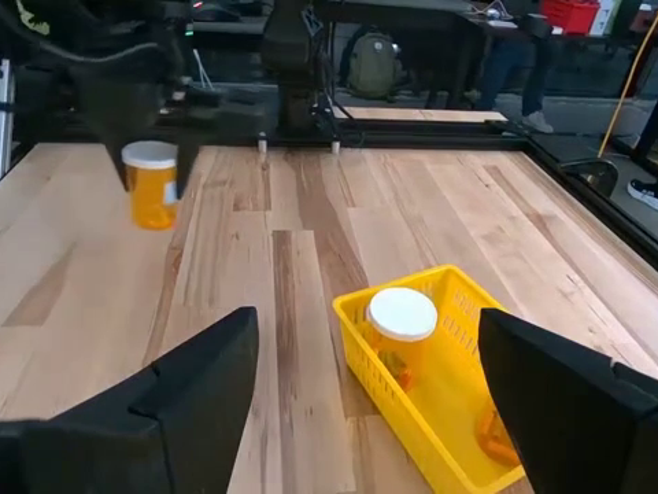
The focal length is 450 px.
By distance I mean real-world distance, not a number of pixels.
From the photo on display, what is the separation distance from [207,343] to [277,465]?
22.0 cm

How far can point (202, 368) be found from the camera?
7.4 centimetres

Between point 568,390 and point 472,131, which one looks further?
point 472,131

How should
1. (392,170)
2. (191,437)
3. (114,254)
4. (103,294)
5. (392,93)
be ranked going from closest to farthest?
(191,437) < (103,294) < (114,254) < (392,170) < (392,93)

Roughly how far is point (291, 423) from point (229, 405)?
22.9 centimetres

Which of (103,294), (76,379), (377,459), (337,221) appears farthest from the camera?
(337,221)

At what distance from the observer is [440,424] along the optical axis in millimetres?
303

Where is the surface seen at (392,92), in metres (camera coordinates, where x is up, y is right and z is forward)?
(1.132, 0.468, 3.263)

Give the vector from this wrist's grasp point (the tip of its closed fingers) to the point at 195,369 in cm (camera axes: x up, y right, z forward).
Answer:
(-0.1, -3.3, -3.6)

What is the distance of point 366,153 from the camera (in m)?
0.670

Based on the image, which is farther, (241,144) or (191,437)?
(241,144)

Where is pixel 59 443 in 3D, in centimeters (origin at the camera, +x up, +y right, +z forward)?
(-1.8, -2.5, 4.1)

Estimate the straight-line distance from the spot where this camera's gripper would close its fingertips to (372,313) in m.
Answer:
0.182

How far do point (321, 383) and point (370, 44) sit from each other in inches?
125.90

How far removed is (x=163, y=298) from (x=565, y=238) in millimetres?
438

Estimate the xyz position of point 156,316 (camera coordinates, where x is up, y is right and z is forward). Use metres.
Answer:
(-0.057, -0.142, 0.367)

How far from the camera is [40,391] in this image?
302 millimetres

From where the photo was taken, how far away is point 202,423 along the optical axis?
72 millimetres

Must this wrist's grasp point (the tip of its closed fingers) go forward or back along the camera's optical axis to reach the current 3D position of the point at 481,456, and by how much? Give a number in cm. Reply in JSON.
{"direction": "forward", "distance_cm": 17.6}

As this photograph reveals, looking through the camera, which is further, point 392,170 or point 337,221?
point 392,170

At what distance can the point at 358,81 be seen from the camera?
3.203 m

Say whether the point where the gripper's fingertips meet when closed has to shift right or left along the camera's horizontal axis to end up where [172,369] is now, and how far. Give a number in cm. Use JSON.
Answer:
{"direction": "left", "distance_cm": 3.7}

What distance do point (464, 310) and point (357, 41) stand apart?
3.124 meters

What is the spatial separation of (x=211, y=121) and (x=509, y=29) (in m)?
2.277

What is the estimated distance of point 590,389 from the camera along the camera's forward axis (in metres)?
0.067

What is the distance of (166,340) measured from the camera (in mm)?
346

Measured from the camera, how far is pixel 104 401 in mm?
64
